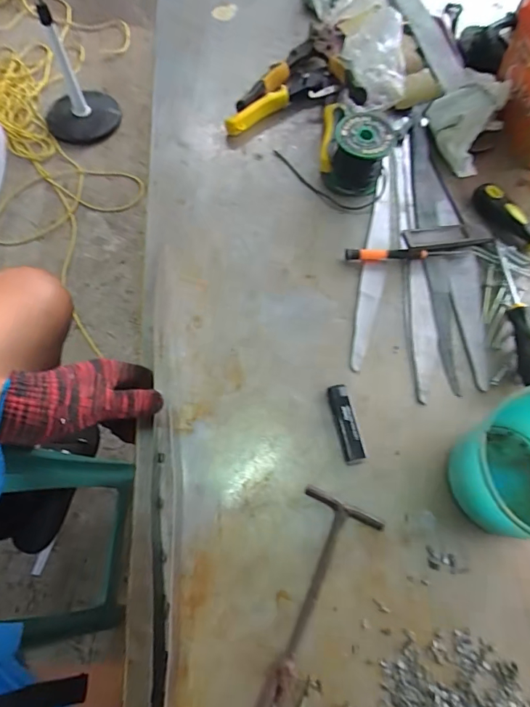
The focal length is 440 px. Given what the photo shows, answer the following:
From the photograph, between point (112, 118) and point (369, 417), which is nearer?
point (369, 417)

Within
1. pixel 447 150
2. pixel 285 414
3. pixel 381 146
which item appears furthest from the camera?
pixel 447 150

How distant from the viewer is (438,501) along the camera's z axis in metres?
0.42

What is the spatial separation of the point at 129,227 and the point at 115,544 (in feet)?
3.17

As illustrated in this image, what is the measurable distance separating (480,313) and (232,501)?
1.128ft

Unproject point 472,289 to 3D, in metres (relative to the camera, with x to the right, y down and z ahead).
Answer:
(0.242, -0.075, 0.509)

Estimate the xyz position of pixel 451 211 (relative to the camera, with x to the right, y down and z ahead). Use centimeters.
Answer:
(23.4, -17.7, 54.6)

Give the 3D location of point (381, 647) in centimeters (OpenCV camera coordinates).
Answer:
(10.1, 25.4, 37.7)

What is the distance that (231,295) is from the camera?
1.671 feet

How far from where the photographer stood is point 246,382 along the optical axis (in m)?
0.47

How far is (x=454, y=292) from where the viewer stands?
503 millimetres

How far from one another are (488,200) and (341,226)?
0.19 metres

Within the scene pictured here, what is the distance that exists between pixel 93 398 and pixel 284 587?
0.24 metres

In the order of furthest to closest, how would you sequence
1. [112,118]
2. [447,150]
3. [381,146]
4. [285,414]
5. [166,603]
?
1. [112,118]
2. [447,150]
3. [381,146]
4. [285,414]
5. [166,603]

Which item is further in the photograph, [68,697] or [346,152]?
[346,152]

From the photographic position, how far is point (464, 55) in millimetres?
675

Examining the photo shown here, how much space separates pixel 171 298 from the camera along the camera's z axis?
0.50 m

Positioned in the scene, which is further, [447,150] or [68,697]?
[447,150]

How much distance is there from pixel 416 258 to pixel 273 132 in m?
0.27

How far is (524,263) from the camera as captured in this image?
0.53 m

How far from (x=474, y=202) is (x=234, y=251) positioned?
312 millimetres

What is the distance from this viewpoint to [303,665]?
371 mm

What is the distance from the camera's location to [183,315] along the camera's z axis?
49.5 cm
